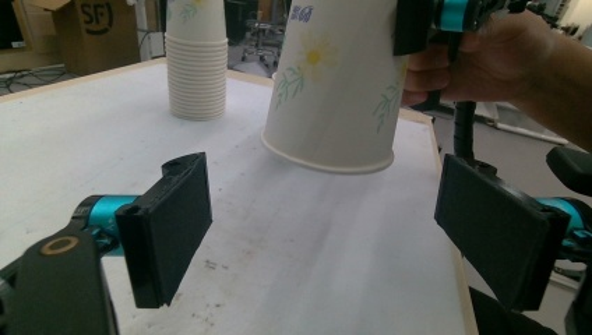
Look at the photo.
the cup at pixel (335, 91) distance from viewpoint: 12 centimeters
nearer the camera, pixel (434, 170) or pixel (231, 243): pixel (231, 243)
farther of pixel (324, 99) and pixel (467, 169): pixel (324, 99)
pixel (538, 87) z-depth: 23 centimeters
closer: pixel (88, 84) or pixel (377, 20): pixel (377, 20)
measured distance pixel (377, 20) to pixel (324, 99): 3 centimeters
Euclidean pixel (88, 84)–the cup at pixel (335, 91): 46 centimeters
